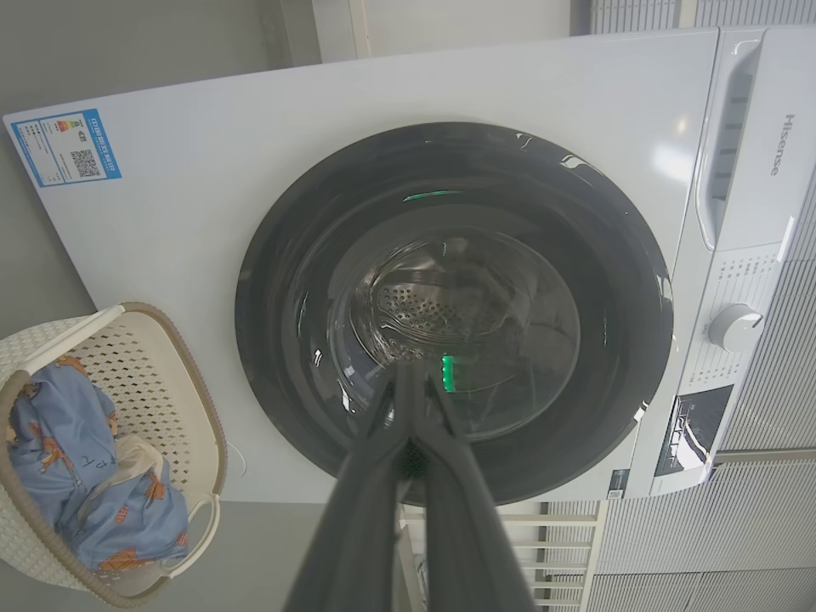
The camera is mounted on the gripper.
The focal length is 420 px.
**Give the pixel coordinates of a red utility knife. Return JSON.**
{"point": null}

